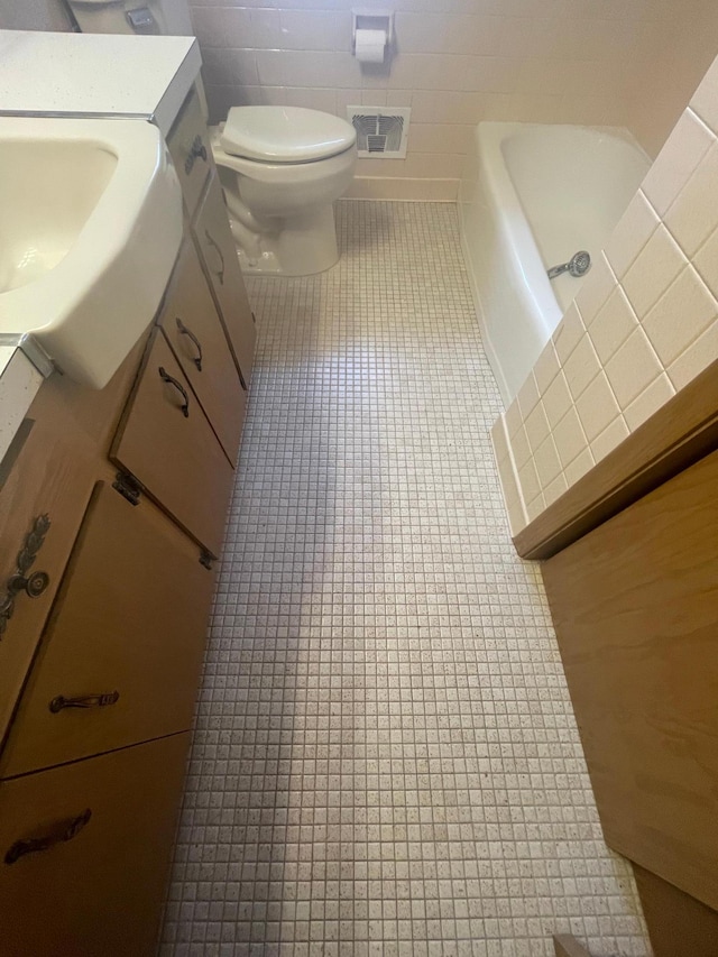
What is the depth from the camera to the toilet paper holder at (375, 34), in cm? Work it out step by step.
Edge pixels: (372, 14), (372, 60)
Real size across the line of sight ≈ 15.2 cm
Size in pixels = 60 - 14 = 46 px
Focal length ≈ 490 px
Depth = focal length · real size / size in pixels = 490 · 15.2 / 46 = 161.9 cm
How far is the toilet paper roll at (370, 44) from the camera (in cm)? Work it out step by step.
Edge pixels: (370, 29), (371, 64)
Real size across the line of sight ≈ 11.6 cm
Size in pixels = √((371 - 370)² + (64 - 29)²) = 35 px
Depth = focal length · real size / size in pixels = 490 · 11.6 / 35 = 162.4 cm
